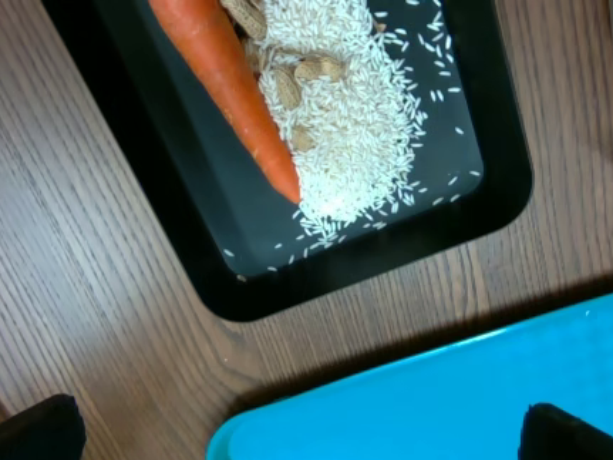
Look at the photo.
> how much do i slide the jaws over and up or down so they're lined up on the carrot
5.0 cm to the left, then 7.6 cm up
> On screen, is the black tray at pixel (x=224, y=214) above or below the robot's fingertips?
above
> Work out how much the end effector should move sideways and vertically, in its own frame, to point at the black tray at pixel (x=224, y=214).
4.8 cm to the left, then 2.7 cm down
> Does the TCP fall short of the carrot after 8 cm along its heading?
yes
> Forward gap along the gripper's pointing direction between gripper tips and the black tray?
19.0 cm
